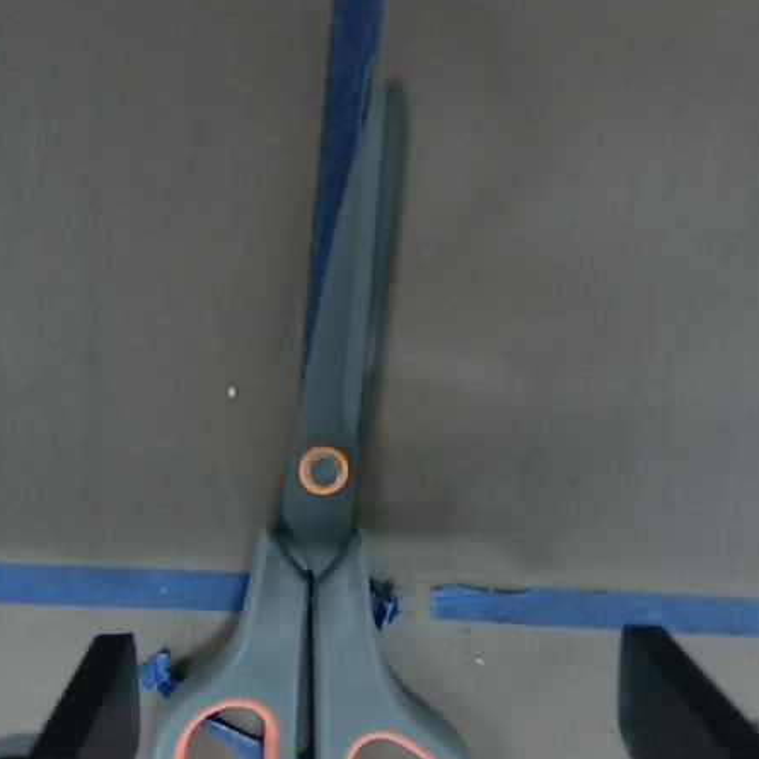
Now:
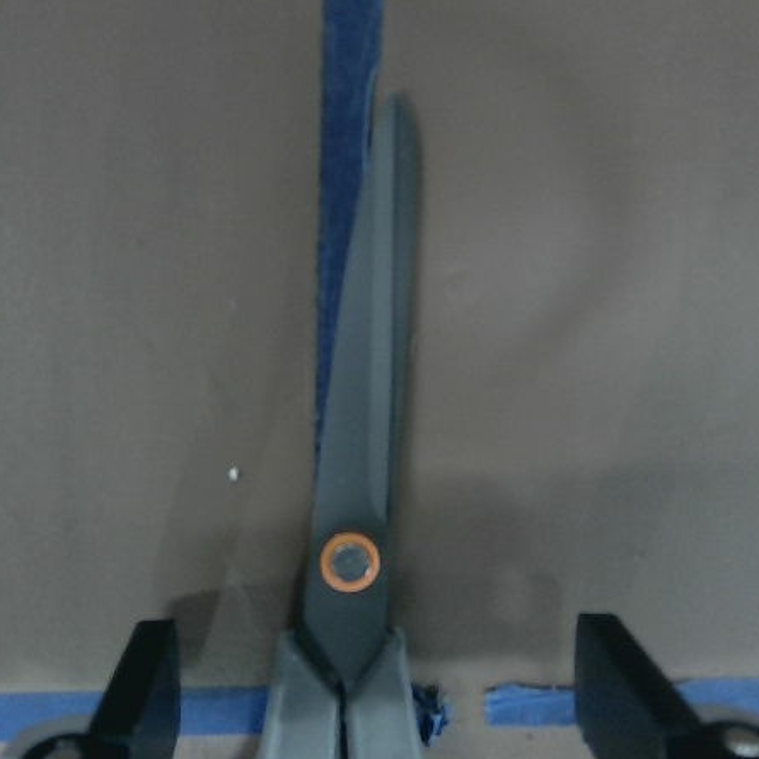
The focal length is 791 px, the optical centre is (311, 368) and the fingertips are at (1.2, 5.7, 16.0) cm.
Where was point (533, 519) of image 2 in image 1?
[480, 447]
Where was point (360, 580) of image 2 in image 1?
[331, 485]
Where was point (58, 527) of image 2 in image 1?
[84, 428]
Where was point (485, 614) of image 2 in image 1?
[435, 524]
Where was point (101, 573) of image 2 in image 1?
[117, 469]
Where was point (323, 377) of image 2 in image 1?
[311, 316]
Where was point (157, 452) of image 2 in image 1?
[170, 370]
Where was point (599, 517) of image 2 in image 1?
[538, 451]
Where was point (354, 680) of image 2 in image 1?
[321, 570]
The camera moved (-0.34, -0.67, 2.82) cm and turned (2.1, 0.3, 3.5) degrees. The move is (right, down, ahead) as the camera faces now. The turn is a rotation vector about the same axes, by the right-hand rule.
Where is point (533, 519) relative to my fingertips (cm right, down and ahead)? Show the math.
In image 1: (480, 447)
Lens distortion: small
Corrected for the turn = (480, 447) rotated by (-2.1, -0.3, -3.5) degrees = (482, 466)
Shift in y = 466 - 519 = -53 px
Pixels from centre = 466 - 368 = 98 px
Depth = (focal length * move down - pixels from centre * move ahead) / shift = (791 * (-0.67) - 98 * 2.82) / (-53) = (-529.97 - 276.36) / (-53) = -806.33 / (-53) = 15.2 cm
Right of the camera = (x - centre x) * depth / focal length = (533 - 311) * 15.2 / 791 = 4.3 cm
Down from the camera = (y - centre y) * depth / focal length = (519 - 368) * 15.2 / 791 = 2.9 cm
From the fingertips = (right, down, depth) - fingertips = (4.3, 2.9, 15.2) - (1.2, 5.7, 16.0) = (3.1, -2.8, -0.8) cm
Between the fingers? no
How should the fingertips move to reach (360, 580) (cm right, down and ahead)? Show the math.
In image 1: (331, 485)
Lens distortion: small
Corrected for the turn = (331, 485) rotated by (-2.1, -0.3, -3.5) degrees = (335, 513)
Shift in y = 513 - 580 = -67 px
Pixels from centre = 513 - 368 = 145 px
Depth = (focal length * move down - pixels from centre * move ahead) / shift = (791 * (-0.67) - 145 * 2.82) / (-67) = (-529.97 - 408.9) / (-67) = -938.87 / (-67) = 14.0 cm
Right of the camera = (x - centre x) * depth / focal length = (360 - 311) * 14.0 / 791 = 0.9 cm
Down from the camera = (y - centre y) * depth / focal length = (580 - 368) * 14.0 / 791 = 3.8 cm
From the fingertips = (right, down, depth) - fingertips = (0.9, 3.8, 14.0) - (1.2, 5.7, 16.0) = (-0.3, -1.9, -2.0) cm
Between the fingers? no
